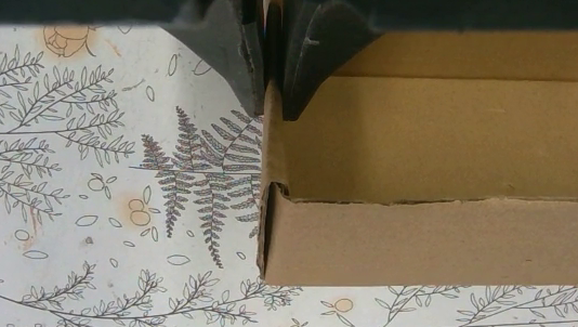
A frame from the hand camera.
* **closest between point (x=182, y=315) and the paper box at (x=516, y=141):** The paper box at (x=516, y=141)
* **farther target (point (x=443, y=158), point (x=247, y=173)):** Point (x=247, y=173)
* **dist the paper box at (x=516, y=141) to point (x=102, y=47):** 16.1 cm
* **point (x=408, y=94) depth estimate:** 17.9 cm
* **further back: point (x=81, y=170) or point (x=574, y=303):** Point (x=574, y=303)
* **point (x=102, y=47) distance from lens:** 18.3 cm
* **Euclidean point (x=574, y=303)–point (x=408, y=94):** 14.7 cm
